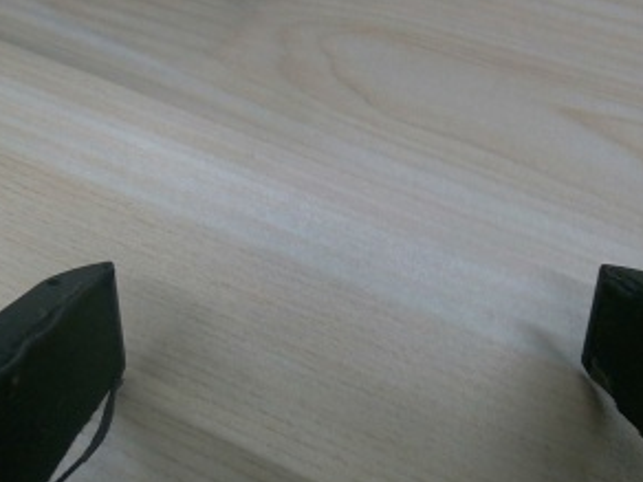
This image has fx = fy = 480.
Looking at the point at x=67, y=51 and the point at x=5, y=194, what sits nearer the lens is the point at x=5, y=194.
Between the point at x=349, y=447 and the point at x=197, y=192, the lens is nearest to the point at x=349, y=447.
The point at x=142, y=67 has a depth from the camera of 13.9 cm.
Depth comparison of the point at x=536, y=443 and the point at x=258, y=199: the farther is the point at x=258, y=199.
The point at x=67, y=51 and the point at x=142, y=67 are 2.5 cm apart.
